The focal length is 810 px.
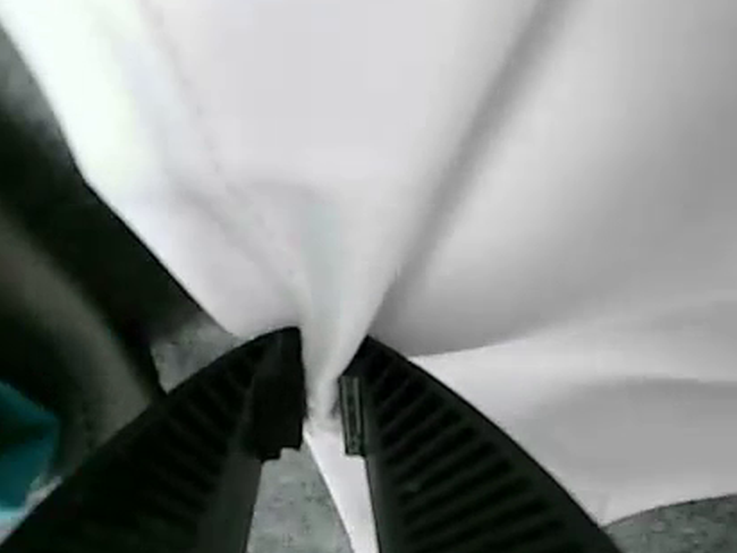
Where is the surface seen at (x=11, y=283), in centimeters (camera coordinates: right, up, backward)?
(-4.1, -0.1, -9.3)

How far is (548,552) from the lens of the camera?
0.285 ft

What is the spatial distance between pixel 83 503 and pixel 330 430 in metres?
0.050

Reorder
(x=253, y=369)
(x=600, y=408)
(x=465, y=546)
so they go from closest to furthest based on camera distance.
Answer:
(x=465, y=546), (x=253, y=369), (x=600, y=408)

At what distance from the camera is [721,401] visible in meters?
0.140

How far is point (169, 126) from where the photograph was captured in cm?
10.2

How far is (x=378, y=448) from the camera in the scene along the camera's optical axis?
4.11 inches

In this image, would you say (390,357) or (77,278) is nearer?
(77,278)

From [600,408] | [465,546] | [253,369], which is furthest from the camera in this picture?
[600,408]

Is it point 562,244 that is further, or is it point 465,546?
point 562,244

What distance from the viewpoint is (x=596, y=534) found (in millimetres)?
88

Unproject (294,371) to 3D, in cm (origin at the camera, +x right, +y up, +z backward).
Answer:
(-1.1, -1.4, -12.2)

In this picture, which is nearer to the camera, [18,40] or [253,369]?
[18,40]

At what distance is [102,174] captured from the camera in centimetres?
10.1

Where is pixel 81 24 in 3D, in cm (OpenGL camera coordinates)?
(-3.3, 2.9, -9.2)

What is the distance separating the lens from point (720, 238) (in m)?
0.127

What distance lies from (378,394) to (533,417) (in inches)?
1.49

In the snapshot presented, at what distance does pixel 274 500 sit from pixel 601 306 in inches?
2.62

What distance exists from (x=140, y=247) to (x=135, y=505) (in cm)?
3.4

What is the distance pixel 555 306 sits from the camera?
0.433 ft

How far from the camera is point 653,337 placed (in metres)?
0.135

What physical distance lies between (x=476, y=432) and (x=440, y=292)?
0.030 m

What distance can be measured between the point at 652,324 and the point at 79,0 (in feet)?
0.321
